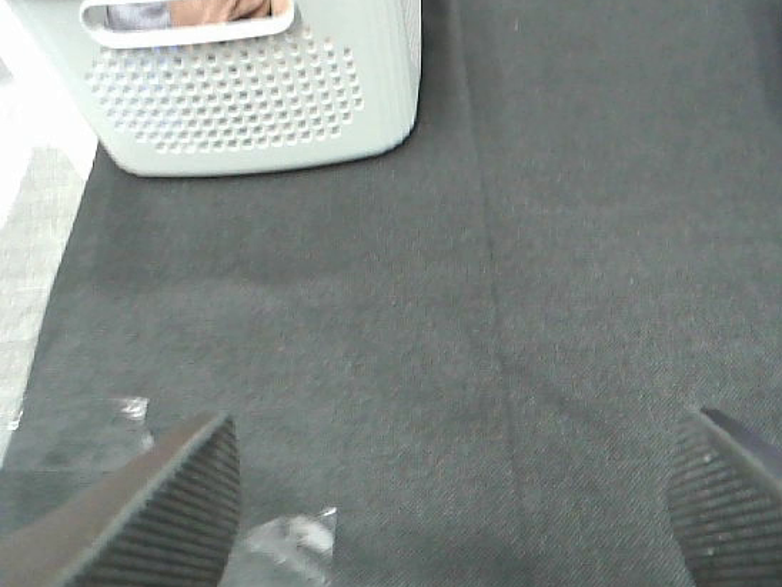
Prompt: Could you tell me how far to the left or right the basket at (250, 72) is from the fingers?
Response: left by 9.4 cm

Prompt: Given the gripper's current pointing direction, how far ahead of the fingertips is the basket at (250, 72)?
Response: about 25.4 cm

